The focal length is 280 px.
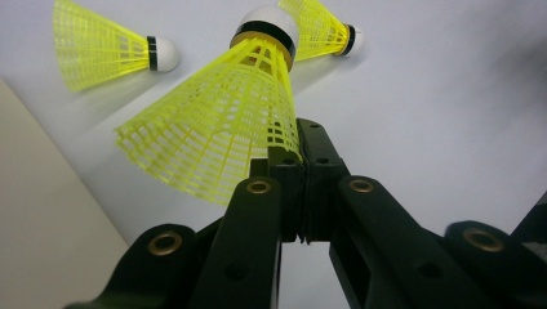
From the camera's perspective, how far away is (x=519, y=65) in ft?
0.94

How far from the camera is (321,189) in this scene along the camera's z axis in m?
0.09

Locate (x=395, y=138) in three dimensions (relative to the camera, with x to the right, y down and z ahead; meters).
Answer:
(0.110, -0.015, 0.253)

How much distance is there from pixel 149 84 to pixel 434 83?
0.26 meters

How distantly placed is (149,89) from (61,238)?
0.430ft

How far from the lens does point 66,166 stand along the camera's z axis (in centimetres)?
21.3

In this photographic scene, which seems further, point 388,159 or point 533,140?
point 533,140

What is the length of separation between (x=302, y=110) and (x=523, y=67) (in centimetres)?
23.9

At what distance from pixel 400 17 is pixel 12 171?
1.203ft

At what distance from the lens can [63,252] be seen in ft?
0.66

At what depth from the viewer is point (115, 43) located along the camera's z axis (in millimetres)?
201

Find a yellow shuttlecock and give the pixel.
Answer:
[226,121]

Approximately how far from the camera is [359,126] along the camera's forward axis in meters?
0.25

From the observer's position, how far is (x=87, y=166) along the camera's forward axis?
21.8 centimetres

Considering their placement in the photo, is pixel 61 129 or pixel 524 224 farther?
pixel 524 224

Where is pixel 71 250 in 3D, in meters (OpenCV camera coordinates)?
(-0.146, 0.069, 0.201)

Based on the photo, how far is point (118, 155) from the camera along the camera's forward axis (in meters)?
0.22

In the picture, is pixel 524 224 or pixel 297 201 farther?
pixel 524 224
